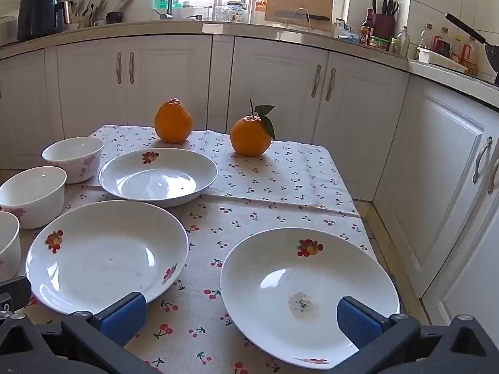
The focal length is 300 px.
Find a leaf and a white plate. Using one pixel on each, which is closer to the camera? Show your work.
Leaf: at (267, 125), depth: about 54.3 cm
White plate: at (101, 252), depth: about 31.4 cm
Compare the depths: 31.4 < 54.3
Closer: white plate
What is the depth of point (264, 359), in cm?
24.0
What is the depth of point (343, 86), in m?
1.077
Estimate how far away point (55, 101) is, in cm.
113.7
